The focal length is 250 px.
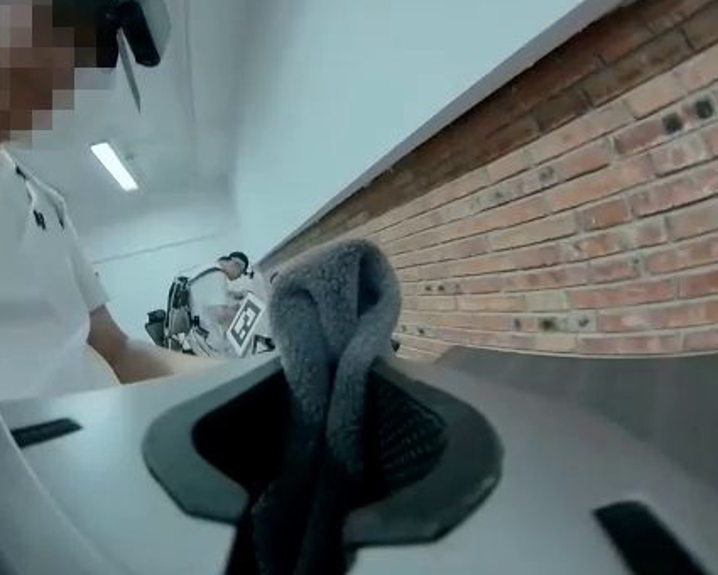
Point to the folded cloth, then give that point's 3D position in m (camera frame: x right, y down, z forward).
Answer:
[333,347], at (-0.009, 0.022, 0.095)

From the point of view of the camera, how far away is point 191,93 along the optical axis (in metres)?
1.673

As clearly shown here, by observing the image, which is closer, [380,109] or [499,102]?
[499,102]

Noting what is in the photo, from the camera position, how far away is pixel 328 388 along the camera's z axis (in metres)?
0.095

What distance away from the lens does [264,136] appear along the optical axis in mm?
1544

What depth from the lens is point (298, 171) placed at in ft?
4.129

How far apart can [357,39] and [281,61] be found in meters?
0.732

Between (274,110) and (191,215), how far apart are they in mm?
3072

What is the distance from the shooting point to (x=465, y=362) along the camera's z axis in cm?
79.4

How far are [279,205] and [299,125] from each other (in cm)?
72.1

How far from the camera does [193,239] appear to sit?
3.472m

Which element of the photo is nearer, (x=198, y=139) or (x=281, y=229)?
(x=281, y=229)

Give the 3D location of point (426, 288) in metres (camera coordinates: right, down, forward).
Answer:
(0.257, 0.007, 0.973)

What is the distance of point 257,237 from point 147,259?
2146 millimetres

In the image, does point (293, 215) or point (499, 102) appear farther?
point (293, 215)

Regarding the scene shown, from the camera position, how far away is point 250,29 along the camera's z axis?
1147 mm

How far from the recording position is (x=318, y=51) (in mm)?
734

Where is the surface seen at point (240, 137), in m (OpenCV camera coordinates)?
(-1.220, -1.514, 2.155)
